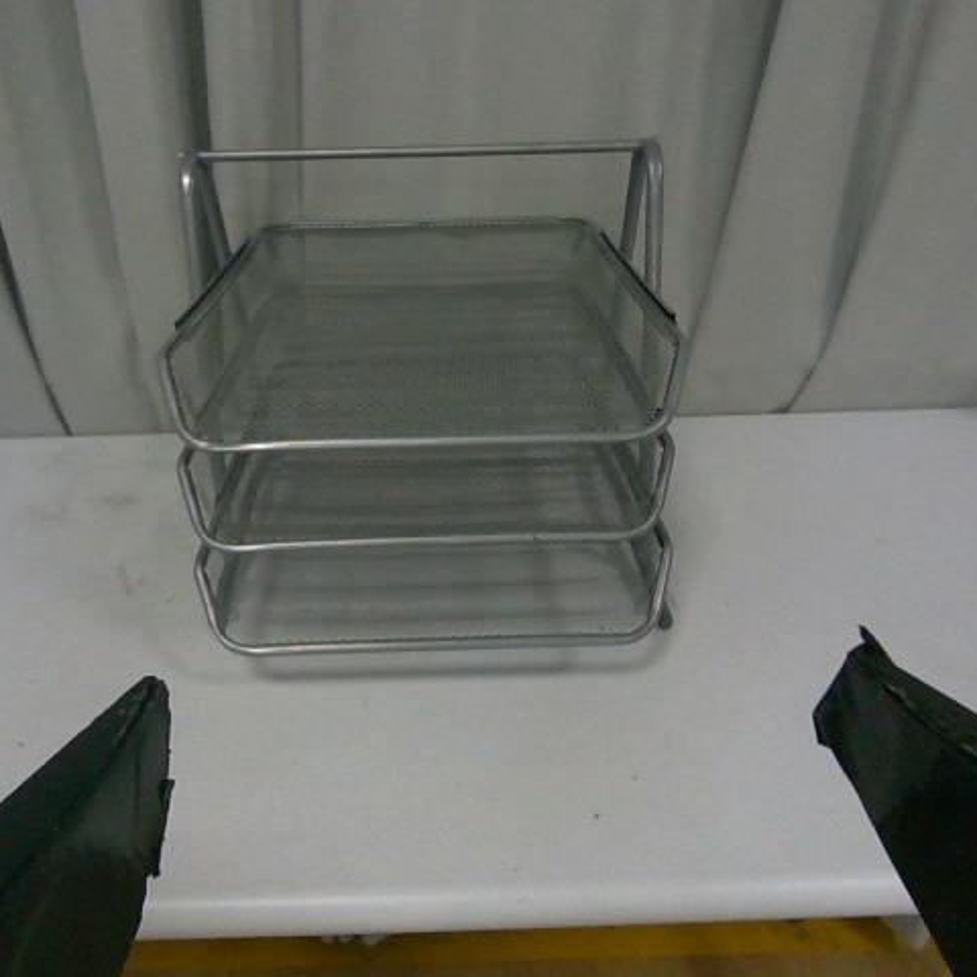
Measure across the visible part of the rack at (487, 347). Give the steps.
Physical size ≈ 24.5 cm
Edges: (171, 405), (679, 392)
Apparent size = √((679 − 171)² + (405 − 392)²) = 508 px
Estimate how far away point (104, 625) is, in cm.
52.0
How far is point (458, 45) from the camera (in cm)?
56.9
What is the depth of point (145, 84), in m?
0.567
